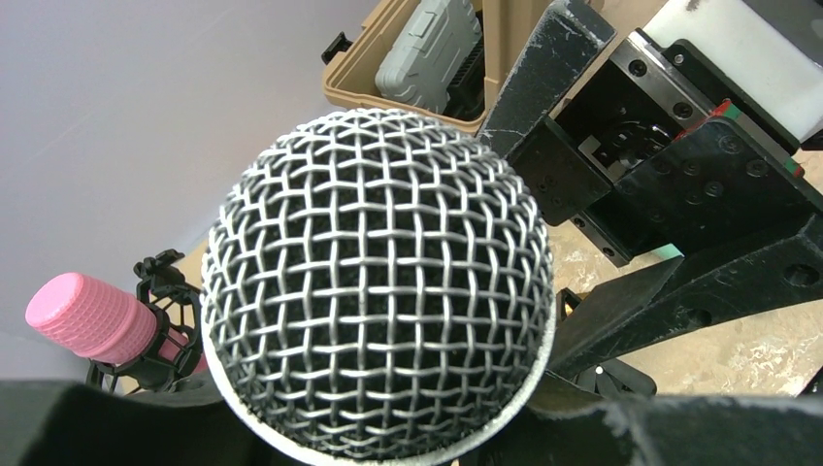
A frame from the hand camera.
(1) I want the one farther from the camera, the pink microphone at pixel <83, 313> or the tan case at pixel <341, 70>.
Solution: the tan case
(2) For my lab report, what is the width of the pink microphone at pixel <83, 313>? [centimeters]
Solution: about 4.3 centimeters
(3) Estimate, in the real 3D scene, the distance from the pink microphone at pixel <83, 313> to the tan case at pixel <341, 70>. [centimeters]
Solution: about 39.3 centimeters
